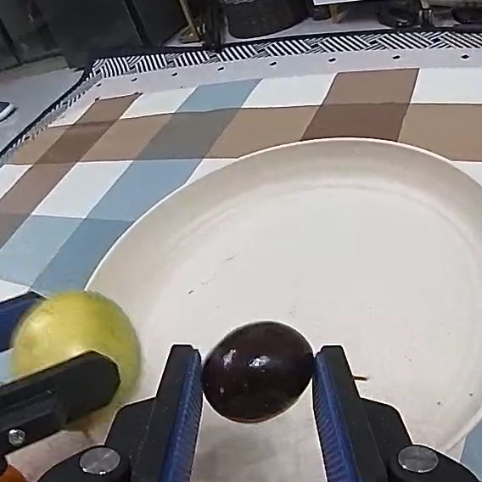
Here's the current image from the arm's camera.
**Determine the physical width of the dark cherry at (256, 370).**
0.027m.

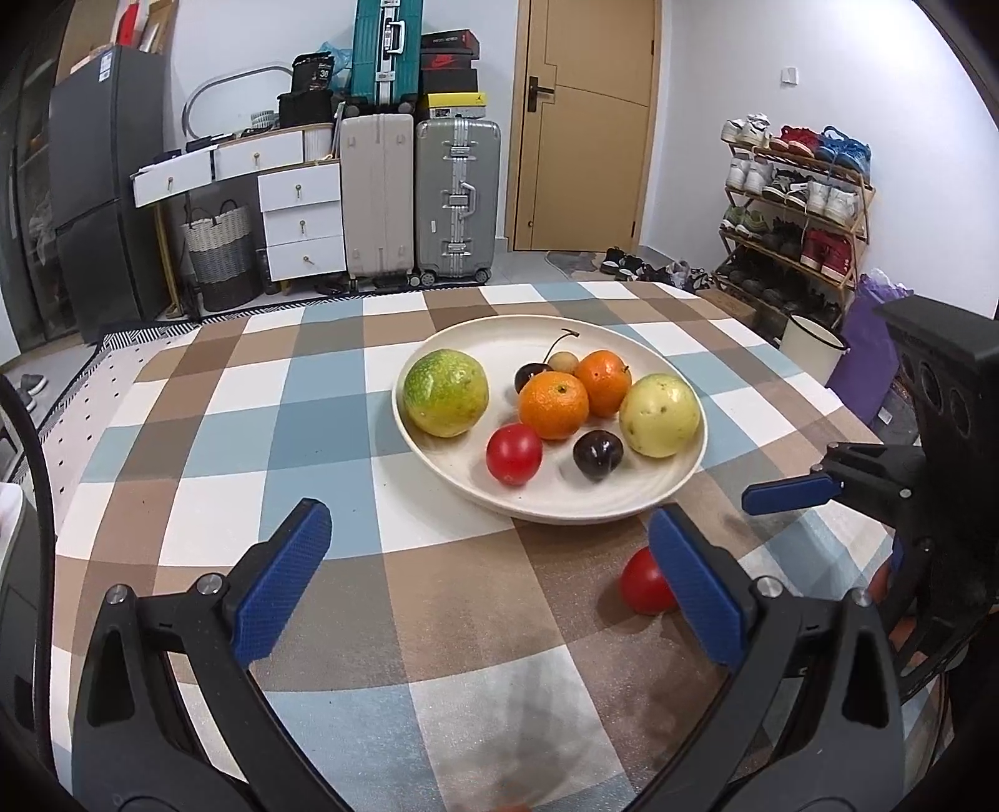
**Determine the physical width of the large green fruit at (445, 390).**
0.046m.

